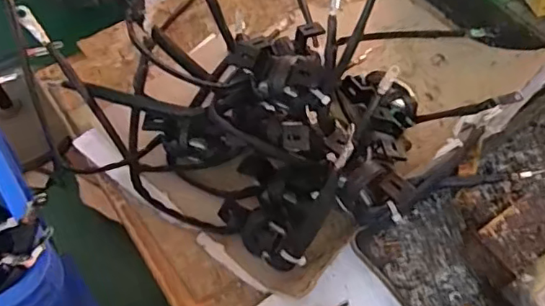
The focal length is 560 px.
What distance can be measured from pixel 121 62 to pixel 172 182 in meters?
0.233

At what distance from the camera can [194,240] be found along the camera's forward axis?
2.200 feet

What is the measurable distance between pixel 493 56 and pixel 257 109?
34.9 cm

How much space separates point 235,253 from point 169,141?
16.0 centimetres

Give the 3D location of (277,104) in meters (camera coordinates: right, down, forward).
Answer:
(0.006, -0.055, 0.649)

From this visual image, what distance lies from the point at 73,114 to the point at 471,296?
55.9 cm

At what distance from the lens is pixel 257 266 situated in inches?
25.17

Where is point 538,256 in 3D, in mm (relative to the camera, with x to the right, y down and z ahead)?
(254, 99, 527)

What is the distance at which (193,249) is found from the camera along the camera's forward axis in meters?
0.667

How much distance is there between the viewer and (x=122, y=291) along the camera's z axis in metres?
1.396

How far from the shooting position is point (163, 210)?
2.272 ft

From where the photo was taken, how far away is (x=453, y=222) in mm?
634

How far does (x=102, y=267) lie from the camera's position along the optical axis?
1457 mm

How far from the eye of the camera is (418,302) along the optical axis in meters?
0.580

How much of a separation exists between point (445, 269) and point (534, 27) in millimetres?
381

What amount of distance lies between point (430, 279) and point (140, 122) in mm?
375

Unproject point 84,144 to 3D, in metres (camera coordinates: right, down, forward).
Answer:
(-0.246, -0.011, 0.757)

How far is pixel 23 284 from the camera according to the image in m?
0.531
